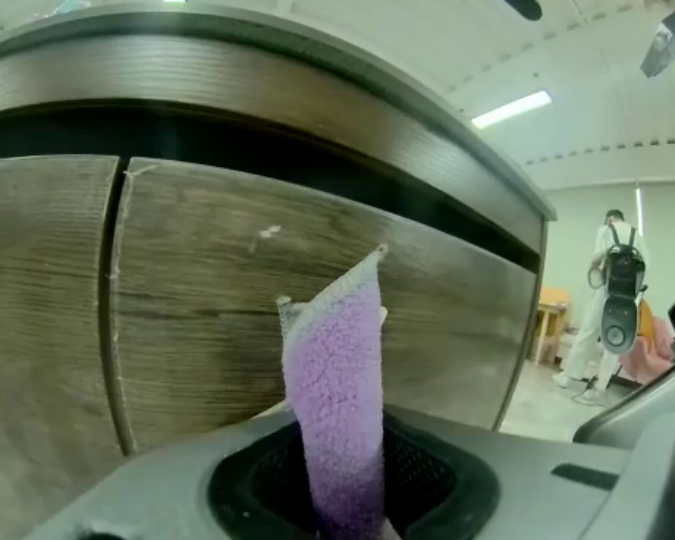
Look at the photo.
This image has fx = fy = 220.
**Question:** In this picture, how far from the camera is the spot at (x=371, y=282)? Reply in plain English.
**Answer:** The camera is 84 mm from the spot at (x=371, y=282).

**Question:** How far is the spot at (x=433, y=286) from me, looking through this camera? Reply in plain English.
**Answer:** Approximately 149 mm.

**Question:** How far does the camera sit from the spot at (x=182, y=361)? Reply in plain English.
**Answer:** I'd estimate 92 mm.

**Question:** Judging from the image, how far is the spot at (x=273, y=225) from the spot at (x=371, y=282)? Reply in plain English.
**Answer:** roughly 56 mm

